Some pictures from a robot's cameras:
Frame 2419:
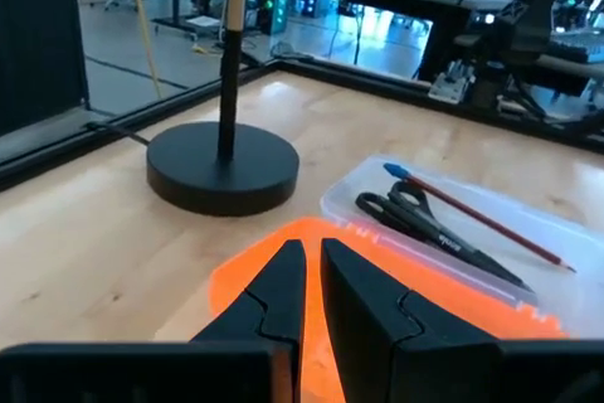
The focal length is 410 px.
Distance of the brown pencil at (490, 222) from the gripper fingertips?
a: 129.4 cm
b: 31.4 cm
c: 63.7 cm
b: 31.4 cm
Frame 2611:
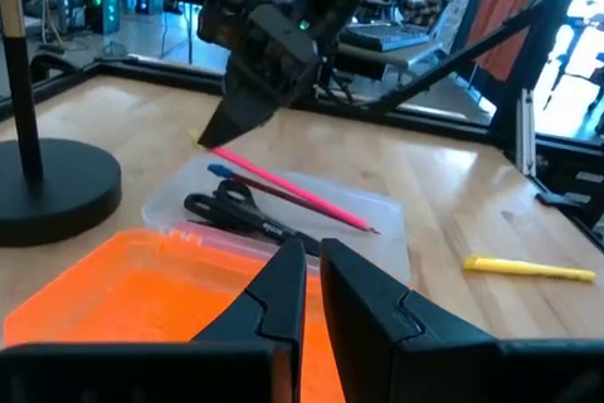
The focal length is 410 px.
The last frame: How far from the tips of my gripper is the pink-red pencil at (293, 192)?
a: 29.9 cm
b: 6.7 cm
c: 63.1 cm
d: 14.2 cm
a: 29.9 cm
